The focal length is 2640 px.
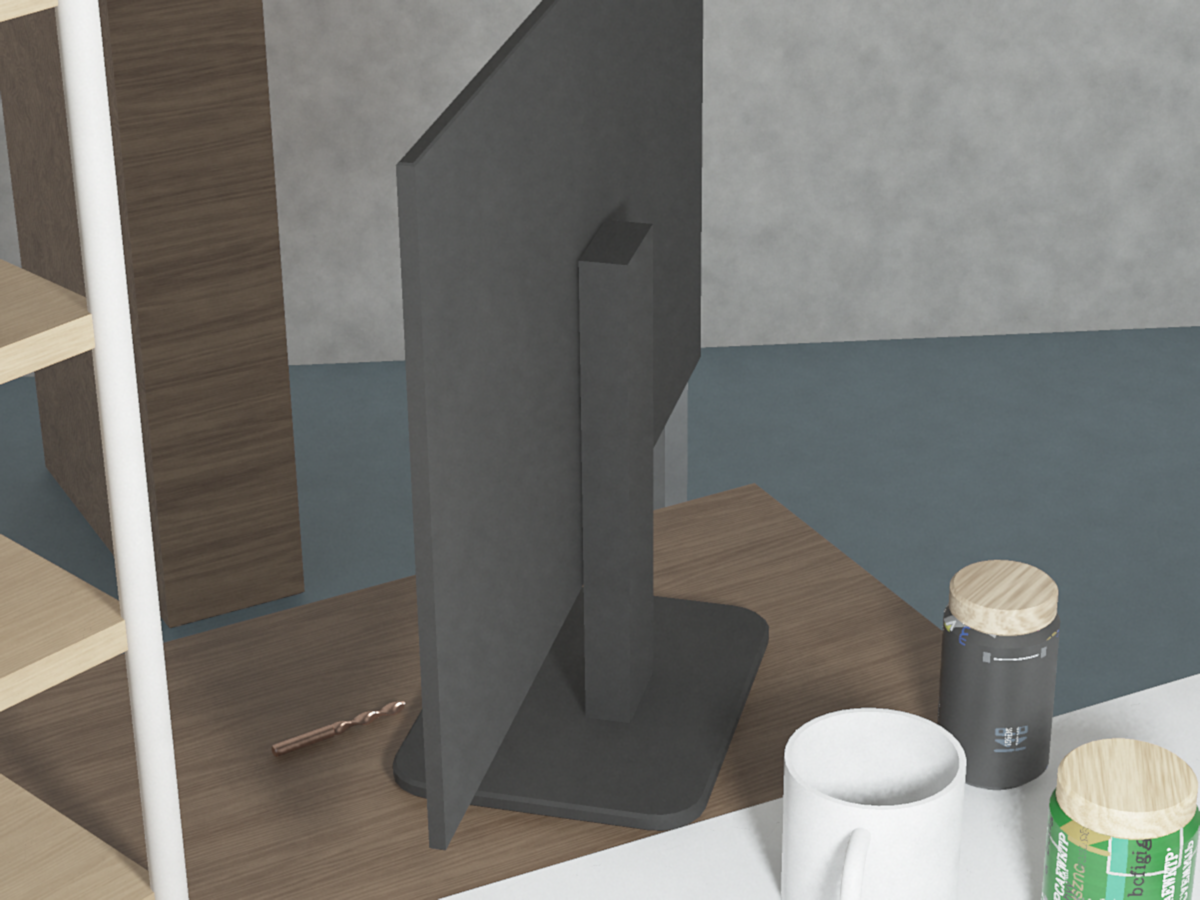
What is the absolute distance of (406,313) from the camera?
107.7 centimetres

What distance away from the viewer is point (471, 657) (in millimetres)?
1205

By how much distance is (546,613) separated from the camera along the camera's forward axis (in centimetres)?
133.6

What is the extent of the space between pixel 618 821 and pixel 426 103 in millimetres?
2382

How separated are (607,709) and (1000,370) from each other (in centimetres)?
240.7

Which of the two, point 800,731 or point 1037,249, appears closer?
point 800,731

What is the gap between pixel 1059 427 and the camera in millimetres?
3600

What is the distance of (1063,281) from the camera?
3.837 meters

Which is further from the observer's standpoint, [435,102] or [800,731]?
[435,102]

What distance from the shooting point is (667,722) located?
4.710 feet

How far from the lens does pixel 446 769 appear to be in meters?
1.184

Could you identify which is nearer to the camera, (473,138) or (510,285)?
(473,138)

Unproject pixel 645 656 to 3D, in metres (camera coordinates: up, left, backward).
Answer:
(-0.114, -0.025, -1.456)

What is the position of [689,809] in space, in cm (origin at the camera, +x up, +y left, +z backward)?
(-18.5, -4.6, -136.4)

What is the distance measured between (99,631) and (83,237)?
192 millimetres

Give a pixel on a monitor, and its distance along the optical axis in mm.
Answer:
[560, 429], 1324 mm

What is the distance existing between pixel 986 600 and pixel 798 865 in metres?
0.175

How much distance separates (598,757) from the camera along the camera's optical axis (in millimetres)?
1406
